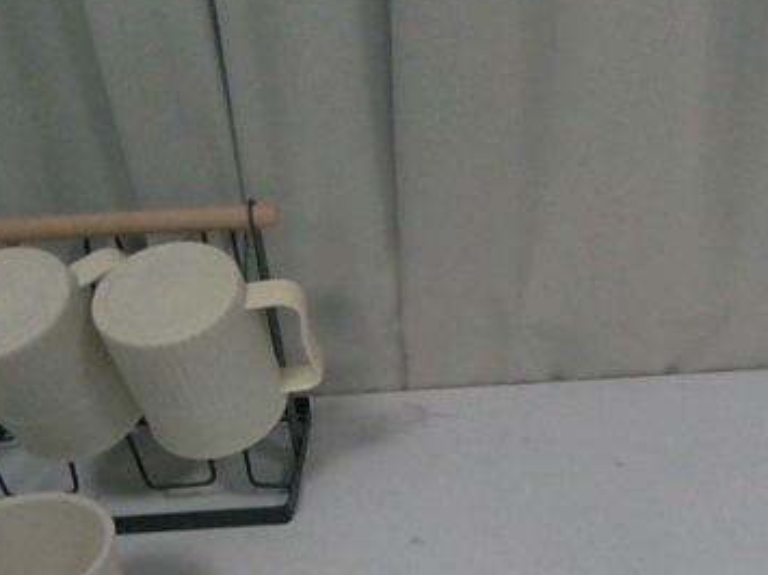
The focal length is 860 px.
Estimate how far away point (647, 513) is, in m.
0.534
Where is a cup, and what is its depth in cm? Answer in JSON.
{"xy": [176, 314], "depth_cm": 42.8}
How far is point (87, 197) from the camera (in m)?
0.537
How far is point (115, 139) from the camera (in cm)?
52.0
